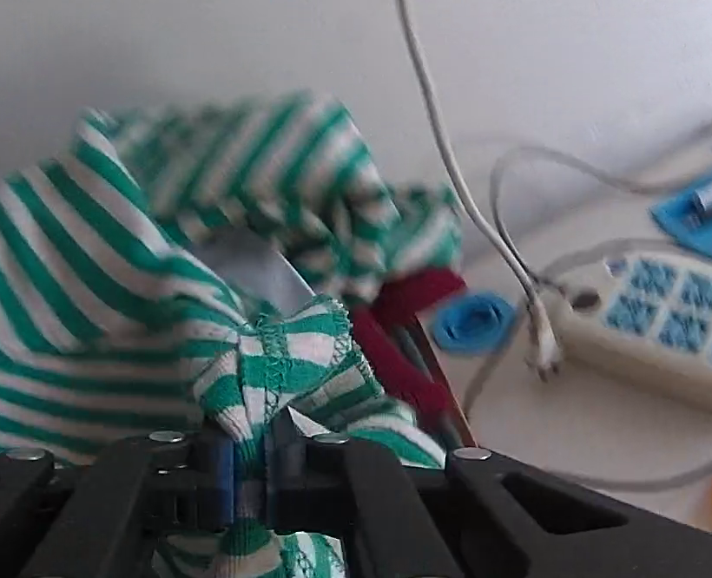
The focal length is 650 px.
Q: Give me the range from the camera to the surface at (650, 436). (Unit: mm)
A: 376 millimeters.
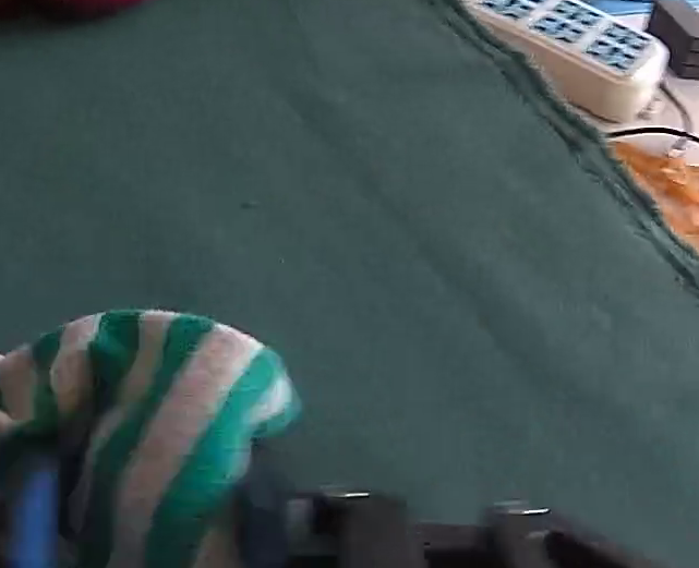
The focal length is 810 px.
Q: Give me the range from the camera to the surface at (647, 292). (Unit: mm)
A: 222 millimeters.
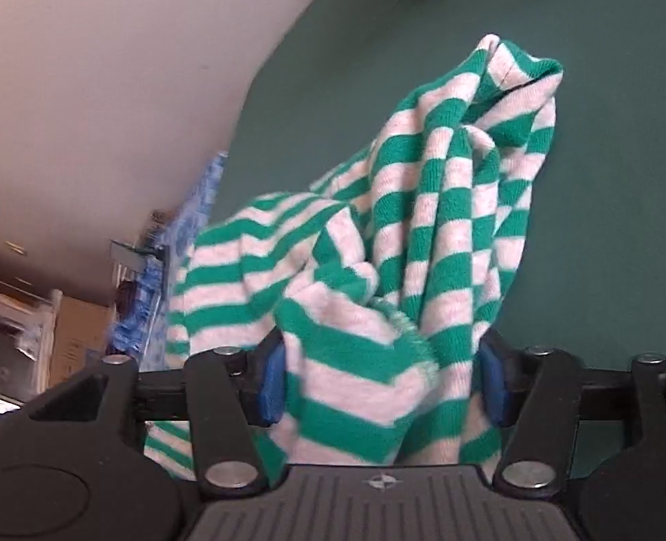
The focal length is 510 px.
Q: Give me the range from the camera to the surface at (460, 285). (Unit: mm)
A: 119 millimeters.
